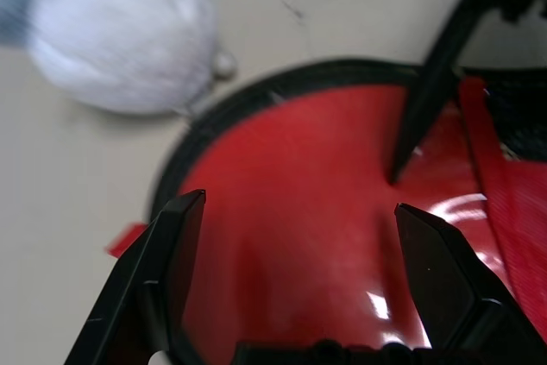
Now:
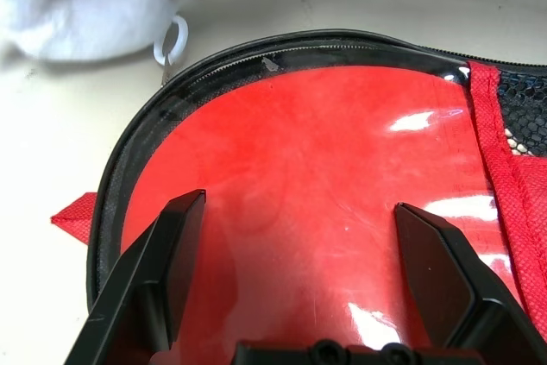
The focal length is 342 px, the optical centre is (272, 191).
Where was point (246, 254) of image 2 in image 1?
[294, 268]
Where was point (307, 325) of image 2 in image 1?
[348, 320]
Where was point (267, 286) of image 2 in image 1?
[314, 292]
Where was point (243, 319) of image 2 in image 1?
[298, 319]
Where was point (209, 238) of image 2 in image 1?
[263, 259]
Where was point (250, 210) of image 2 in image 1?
[293, 234]
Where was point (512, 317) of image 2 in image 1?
on the gripper
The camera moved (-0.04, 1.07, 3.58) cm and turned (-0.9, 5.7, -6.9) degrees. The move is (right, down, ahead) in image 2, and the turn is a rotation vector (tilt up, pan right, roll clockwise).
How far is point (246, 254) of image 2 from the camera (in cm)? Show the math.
In image 1: (294, 268)
Lens distortion: small
Corrected for the turn = (294, 268) rotated by (0.9, -5.7, 6.9) degrees = (251, 262)
Disparity in y = 262 - 254 = 8 px, too small to triangulate
Depth by eye ≈ 12.7 cm
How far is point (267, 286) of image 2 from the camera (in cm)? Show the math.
In image 1: (314, 292)
Lens distortion: small
Corrected for the turn = (314, 292) rotated by (0.9, -5.7, 6.9) degrees = (268, 288)
Disparity in y = 288 - 286 = 2 px, too small to triangulate
Depth by eye ≈ 12.2 cm
